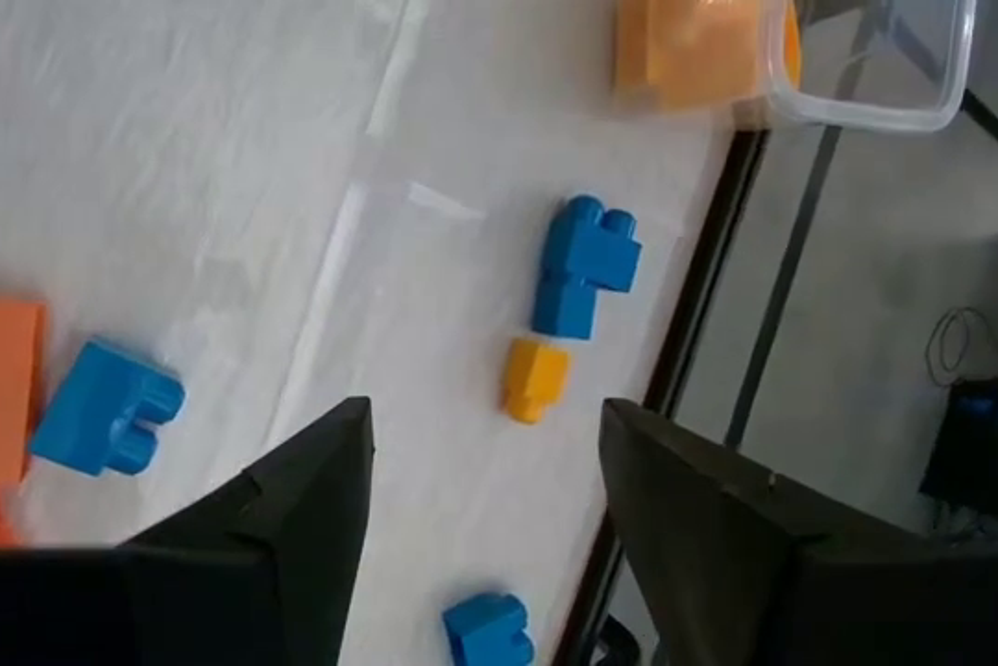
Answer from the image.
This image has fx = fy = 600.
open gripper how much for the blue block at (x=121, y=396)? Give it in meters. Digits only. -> 0.055
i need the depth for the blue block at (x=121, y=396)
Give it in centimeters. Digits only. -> 31.6
